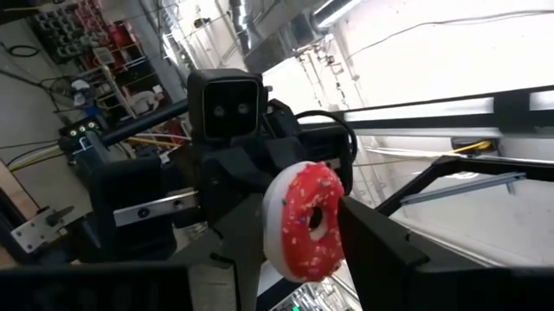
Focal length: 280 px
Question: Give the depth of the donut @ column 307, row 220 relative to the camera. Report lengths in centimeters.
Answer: That's 10.7 centimeters.

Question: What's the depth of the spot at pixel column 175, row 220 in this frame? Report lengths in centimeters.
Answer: Looks like 18.0 centimeters.

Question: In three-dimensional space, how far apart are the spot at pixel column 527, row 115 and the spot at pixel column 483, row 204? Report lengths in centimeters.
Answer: Roughly 194.1 centimeters in a straight line.

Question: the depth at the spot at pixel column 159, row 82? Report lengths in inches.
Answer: 168.2 inches from the camera.

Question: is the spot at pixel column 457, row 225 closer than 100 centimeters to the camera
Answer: No

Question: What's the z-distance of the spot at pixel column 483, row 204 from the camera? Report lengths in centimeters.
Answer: Maybe 267.7 centimeters.

